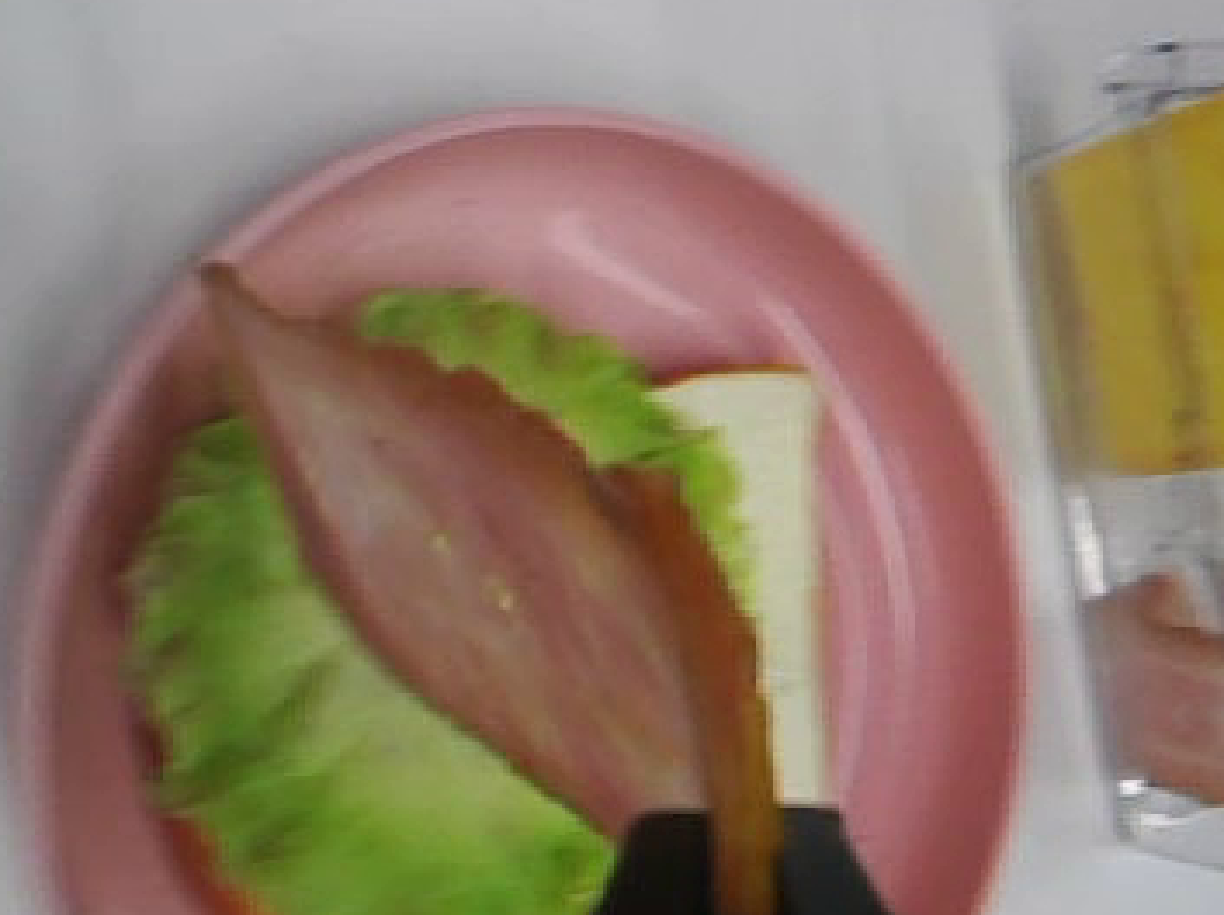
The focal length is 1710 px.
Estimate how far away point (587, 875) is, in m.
0.309
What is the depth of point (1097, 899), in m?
0.427
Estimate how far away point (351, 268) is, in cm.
30.6
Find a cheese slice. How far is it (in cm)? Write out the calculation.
Location: (1194, 351)
Endpoints: (1151, 121), (1221, 464)
Size in pixels = sqrt((1221 - 1151)**2 + (464 - 121)**2) = 350 px
Real size ~ 7.8 cm
Distance = focal length * real size / size in pixels = 1710 * 7.8 / 350 = 38.1 cm
